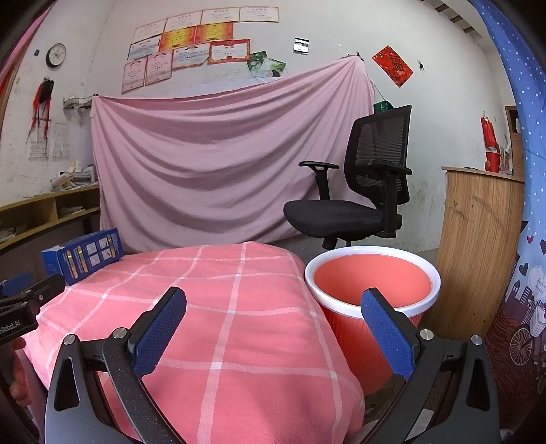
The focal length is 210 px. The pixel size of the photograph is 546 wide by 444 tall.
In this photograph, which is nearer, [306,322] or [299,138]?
[306,322]

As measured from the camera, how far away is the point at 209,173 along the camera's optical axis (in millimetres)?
1109

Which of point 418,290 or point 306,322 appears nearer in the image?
point 306,322

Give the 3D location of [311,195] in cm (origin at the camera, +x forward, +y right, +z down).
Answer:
(117.4, 23.2, -18.5)

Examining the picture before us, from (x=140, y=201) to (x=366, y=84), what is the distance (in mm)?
1641

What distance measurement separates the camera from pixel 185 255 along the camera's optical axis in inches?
17.82

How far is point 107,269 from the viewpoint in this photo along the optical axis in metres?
0.34

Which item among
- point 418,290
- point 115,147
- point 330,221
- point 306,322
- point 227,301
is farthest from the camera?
point 115,147

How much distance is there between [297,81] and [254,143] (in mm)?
500

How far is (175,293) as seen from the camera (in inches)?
3.88

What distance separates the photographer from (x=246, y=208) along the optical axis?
46.35 inches

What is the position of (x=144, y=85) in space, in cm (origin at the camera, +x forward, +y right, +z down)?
(97.1, -85.1, -96.2)

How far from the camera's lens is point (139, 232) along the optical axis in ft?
3.62

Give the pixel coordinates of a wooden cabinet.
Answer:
[478, 246]

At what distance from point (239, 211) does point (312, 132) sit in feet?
2.10

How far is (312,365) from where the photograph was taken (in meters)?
0.16

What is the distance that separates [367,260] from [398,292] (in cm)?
11.5

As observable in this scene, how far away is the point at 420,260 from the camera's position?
0.37 metres
